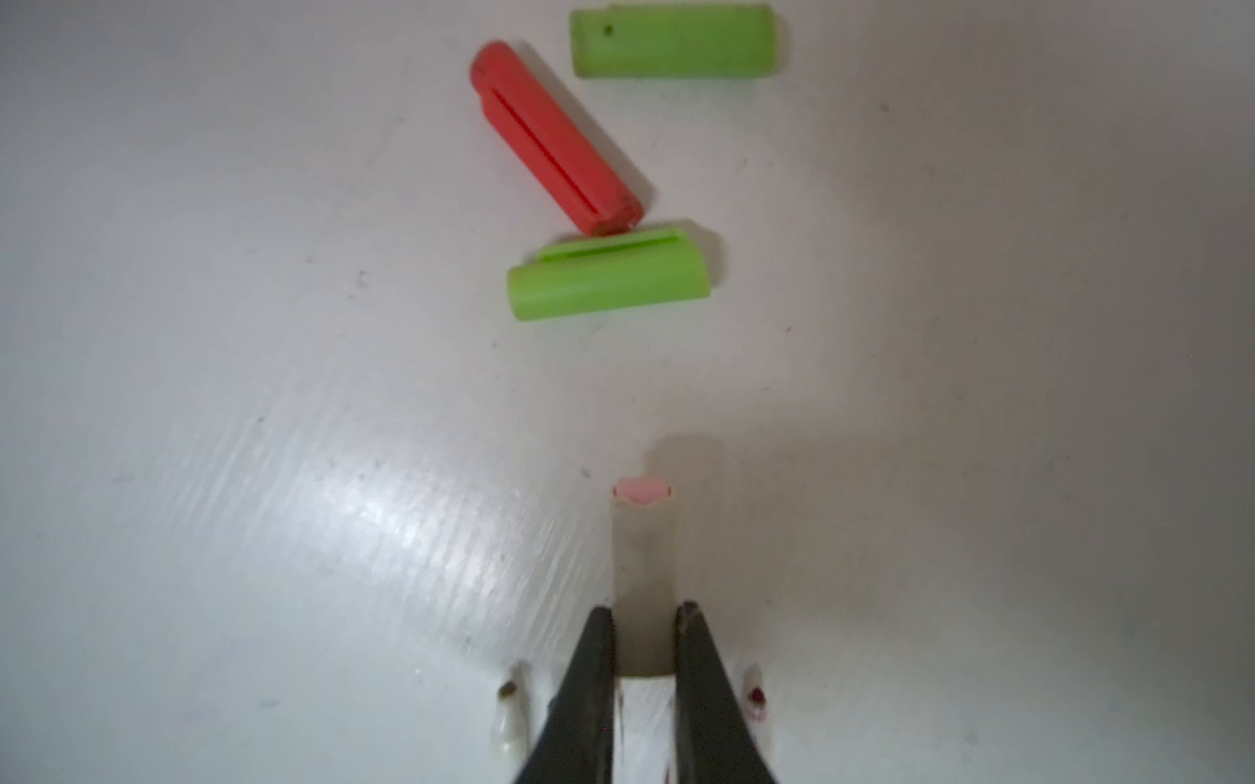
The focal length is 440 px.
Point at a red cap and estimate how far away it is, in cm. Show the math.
Location: (552, 135)
Opposite edges: (525, 165), (574, 124)
Apparent size = √((574 − 525)² + (165 − 124)²) = 64 px
True size ≈ 1.2 cm
Distance from the camera = focal length × true size ÷ apparent size = 440 × 1.2 ÷ 64 = 8.2 cm
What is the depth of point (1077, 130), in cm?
10.8
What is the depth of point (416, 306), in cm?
9.6
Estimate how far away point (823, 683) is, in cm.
11.2
